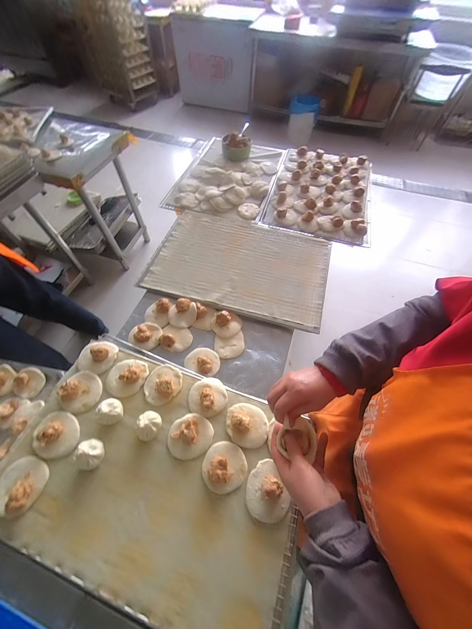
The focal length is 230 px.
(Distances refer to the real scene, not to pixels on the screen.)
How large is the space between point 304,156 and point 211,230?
681 mm

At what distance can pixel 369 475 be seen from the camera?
262mm

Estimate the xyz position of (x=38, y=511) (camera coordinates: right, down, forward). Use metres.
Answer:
(-0.378, 0.378, 0.448)

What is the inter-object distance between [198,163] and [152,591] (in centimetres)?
142.2

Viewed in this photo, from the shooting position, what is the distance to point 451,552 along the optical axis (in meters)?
0.162

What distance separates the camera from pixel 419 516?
191mm

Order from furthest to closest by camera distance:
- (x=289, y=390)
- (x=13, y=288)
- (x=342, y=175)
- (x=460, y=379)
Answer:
(x=342, y=175)
(x=13, y=288)
(x=289, y=390)
(x=460, y=379)

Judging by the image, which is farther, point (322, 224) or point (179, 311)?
point (322, 224)

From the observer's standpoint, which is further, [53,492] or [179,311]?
[179,311]

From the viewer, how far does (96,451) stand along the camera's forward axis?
18.58 inches

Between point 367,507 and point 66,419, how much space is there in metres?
0.589

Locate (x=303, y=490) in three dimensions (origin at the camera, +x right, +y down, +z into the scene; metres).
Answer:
(0.093, 0.243, 0.323)

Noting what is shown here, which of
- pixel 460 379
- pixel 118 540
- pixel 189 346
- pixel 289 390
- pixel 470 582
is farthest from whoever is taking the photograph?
pixel 189 346

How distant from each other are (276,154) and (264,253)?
696mm

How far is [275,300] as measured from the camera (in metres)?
0.742

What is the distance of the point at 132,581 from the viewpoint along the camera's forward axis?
40.4 centimetres

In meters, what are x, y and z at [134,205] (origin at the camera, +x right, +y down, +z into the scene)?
(-0.742, -0.803, 1.714)

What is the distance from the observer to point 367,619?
227mm

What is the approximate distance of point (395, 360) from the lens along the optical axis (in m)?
0.357

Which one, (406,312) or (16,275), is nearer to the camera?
(406,312)

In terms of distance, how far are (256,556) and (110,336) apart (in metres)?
0.594

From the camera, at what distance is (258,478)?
47.9 centimetres

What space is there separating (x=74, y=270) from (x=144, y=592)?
1878 mm
